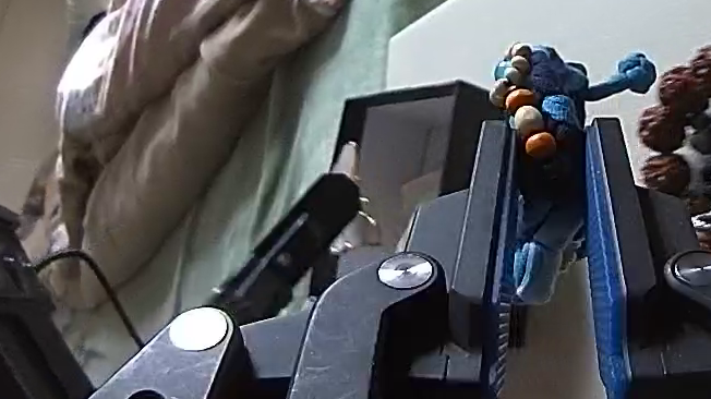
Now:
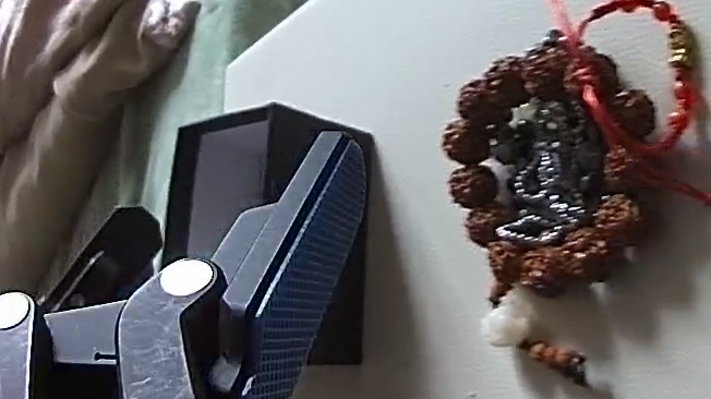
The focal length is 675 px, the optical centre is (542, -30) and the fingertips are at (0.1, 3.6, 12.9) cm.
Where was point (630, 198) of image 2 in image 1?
out of view
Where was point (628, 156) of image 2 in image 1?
out of view
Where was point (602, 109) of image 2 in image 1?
out of view
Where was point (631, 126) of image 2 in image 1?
out of view
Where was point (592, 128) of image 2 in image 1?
out of view
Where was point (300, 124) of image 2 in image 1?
[480, 102]
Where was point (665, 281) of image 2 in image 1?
out of view
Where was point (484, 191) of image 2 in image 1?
[678, 179]
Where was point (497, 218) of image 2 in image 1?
[691, 207]
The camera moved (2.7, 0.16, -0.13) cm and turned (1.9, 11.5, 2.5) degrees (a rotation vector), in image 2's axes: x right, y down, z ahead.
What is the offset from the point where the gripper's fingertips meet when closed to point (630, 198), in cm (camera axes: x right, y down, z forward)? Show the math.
In image 1: out of view, so can't triangulate
Depth by eye ~ 20.7 cm
Right of the camera ~ 2.8 cm
Down from the camera ~ 7.4 cm
Offset = (right, down, depth) - fingertips = (2.8, 7.4, 20.7) - (0.1, 3.6, 12.9) = (2.7, 3.8, 7.8) cm
Between the fingers? no
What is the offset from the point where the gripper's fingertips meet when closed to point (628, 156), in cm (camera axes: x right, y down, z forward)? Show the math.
In image 1: out of view, so can't triangulate
Depth by eye ~ 20.0 cm
Right of the camera ~ 2.6 cm
Down from the camera ~ 5.7 cm
Offset = (right, down, depth) - fingertips = (2.6, 5.7, 20.0) - (0.1, 3.6, 12.9) = (2.5, 2.1, 7.1) cm
Between the fingers? no
